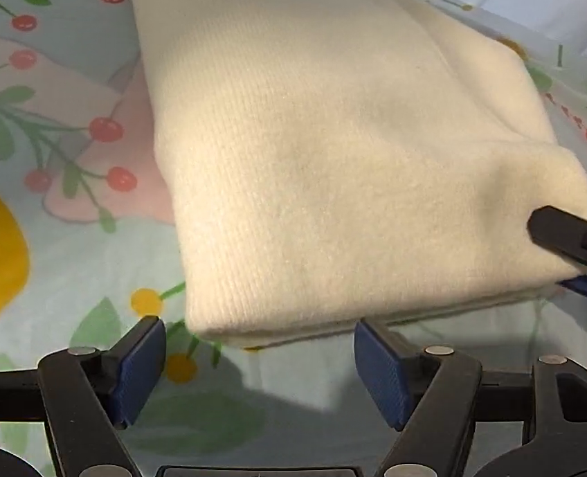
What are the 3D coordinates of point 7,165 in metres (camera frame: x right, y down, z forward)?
(-0.101, -0.025, 0.162)

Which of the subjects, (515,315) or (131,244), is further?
(515,315)

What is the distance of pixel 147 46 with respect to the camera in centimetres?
19.6

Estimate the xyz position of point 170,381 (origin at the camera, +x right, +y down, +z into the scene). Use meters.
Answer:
(-0.038, 0.045, 0.154)

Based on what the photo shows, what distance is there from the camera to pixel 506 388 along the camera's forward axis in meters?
0.091

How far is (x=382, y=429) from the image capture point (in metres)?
0.178

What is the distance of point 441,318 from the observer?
0.221 meters

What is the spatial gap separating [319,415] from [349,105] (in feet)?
0.359

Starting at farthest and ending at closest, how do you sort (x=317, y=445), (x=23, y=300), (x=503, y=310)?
(x=503, y=310), (x=317, y=445), (x=23, y=300)

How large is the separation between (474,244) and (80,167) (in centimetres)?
15.0

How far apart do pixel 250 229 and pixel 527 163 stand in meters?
0.125

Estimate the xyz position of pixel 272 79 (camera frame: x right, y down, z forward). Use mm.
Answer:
(-7, -54, 171)

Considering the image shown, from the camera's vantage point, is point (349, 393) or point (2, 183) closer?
point (2, 183)

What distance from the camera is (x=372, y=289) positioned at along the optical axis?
0.169 meters

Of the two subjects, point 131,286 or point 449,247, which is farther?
point 449,247

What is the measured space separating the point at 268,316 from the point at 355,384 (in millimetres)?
51

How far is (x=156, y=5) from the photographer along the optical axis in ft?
0.636

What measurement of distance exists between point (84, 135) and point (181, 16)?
0.059m

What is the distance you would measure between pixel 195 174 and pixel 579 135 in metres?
0.360

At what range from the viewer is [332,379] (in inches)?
7.02

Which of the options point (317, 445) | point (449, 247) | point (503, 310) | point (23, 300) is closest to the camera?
point (23, 300)

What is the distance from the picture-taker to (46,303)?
0.478 feet

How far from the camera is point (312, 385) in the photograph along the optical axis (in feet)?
0.571
